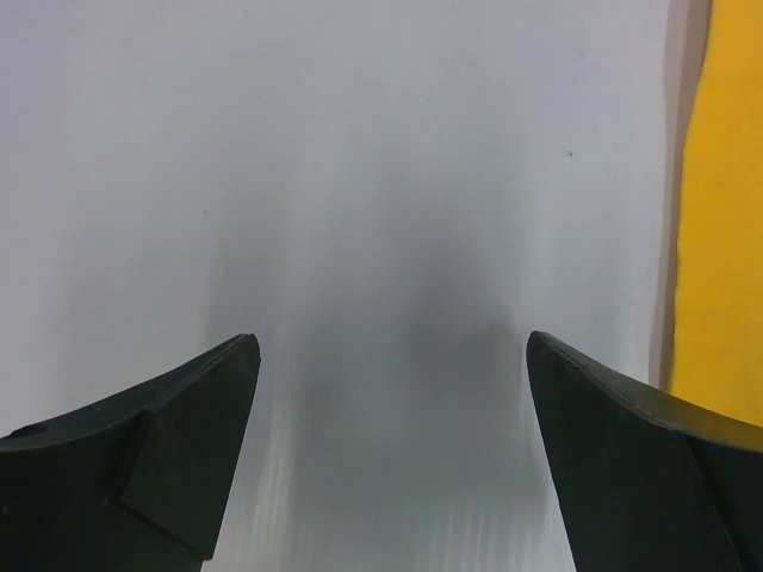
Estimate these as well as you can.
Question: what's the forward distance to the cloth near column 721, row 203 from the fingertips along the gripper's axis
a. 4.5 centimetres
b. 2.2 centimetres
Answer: a

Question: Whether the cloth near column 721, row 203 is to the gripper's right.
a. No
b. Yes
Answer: b

